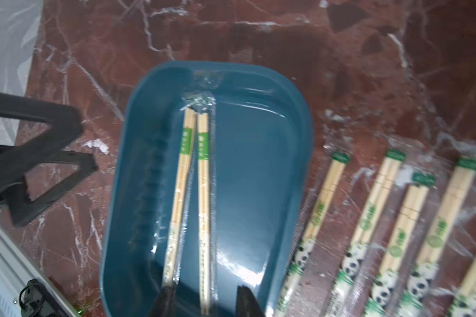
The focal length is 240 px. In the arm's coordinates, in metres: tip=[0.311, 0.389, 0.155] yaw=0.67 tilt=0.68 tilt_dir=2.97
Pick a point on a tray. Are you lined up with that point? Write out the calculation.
Tray: pixel (263, 121)
Spot straight below the gripper: (277, 223)
Error right in the image ≈ -0.013 m
Error up in the image ≈ 0.090 m
Image right, in the arm's axes = (cos(yaw), sin(yaw)) = (cos(0.67), sin(0.67)) = (0.784, 0.621)
Image up, in the arm's axes = (-sin(yaw), cos(yaw)) = (-0.621, 0.784)
Move = error right × image right + error up × image up = -0.013 × (0.784, 0.621) + 0.090 × (-0.621, 0.784) = (-0.066, 0.062) m
Target = tip + move = (0.311, 0.389) + (-0.066, 0.062) = (0.245, 0.451) m
Length of the move = √((-0.066)² + 0.062²) = 0.091 m
Lined up (within 0.02 m)? 0.091 ≥ 0.02, so no
